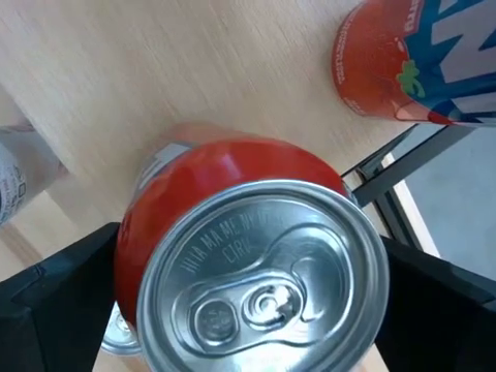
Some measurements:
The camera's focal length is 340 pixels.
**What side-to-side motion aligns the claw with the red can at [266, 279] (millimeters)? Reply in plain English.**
3 millimeters right, more or less.

